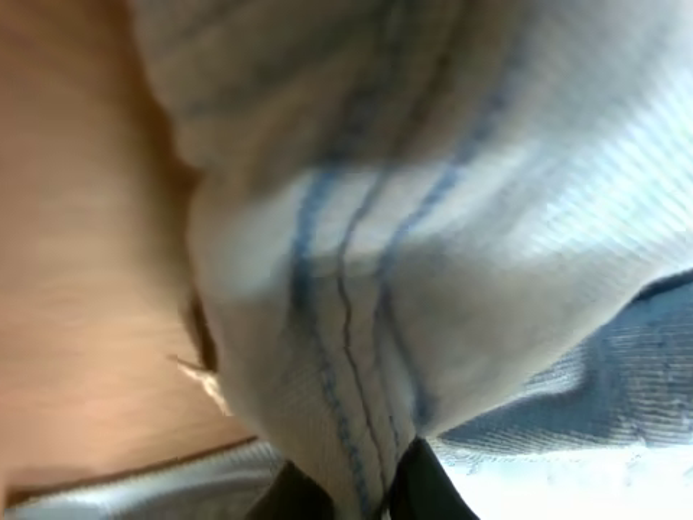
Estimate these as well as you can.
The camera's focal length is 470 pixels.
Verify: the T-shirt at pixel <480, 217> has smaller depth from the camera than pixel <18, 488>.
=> Yes.
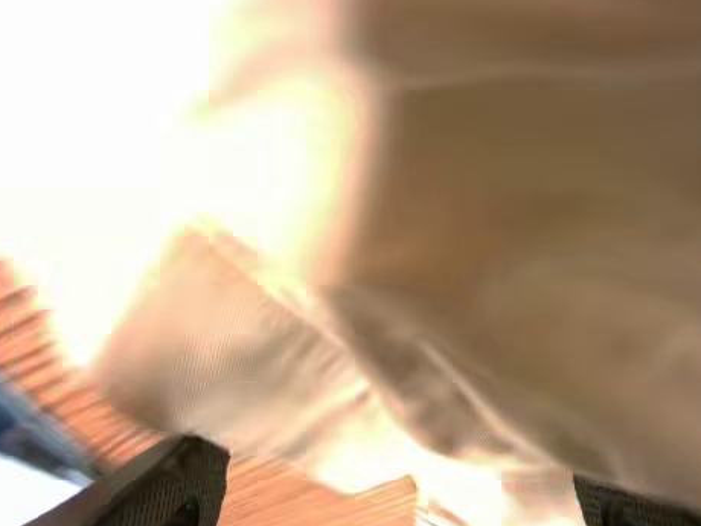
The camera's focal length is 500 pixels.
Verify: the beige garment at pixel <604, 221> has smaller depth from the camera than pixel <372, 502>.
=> Yes.
